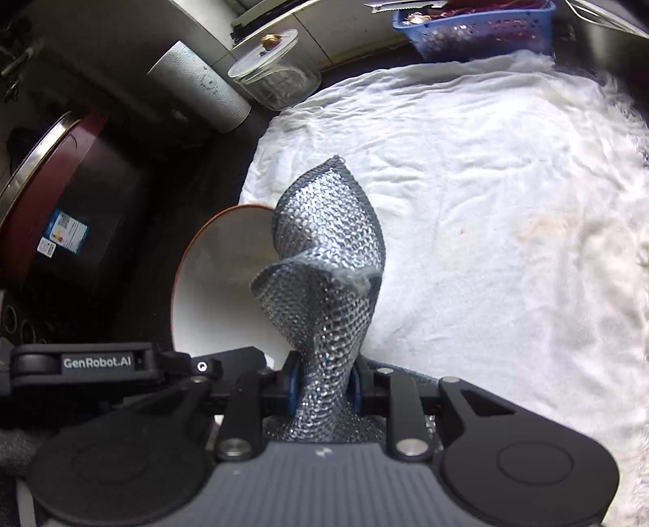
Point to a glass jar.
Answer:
[271,77]

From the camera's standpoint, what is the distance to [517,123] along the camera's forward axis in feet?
0.518

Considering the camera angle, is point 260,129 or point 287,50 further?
point 260,129

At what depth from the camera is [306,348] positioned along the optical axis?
105 mm

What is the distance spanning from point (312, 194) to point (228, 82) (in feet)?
1.452

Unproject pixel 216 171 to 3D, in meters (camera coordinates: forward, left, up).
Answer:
(0.380, 0.148, 0.158)

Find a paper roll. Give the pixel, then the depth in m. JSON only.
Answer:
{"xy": [202, 89], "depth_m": 0.351}

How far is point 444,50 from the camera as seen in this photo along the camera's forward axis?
20.2 cm

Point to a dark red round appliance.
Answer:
(53, 194)

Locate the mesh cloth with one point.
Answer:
(324, 283)

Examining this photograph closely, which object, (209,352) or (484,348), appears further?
(209,352)

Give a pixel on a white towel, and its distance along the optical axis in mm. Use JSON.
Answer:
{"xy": [486, 202], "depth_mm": 156}

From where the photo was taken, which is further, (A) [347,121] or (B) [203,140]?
(B) [203,140]

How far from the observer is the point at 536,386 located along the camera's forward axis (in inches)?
4.11

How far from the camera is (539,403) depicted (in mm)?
101

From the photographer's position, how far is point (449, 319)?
5.62 inches

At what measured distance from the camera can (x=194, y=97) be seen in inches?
14.14

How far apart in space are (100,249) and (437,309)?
448 mm

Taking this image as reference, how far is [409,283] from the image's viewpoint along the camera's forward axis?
0.540 feet

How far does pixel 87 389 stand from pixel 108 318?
1.286ft

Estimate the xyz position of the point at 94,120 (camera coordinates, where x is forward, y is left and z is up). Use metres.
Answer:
(0.325, 0.369, 0.266)

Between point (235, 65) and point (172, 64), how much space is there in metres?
0.098

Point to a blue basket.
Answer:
(474, 24)
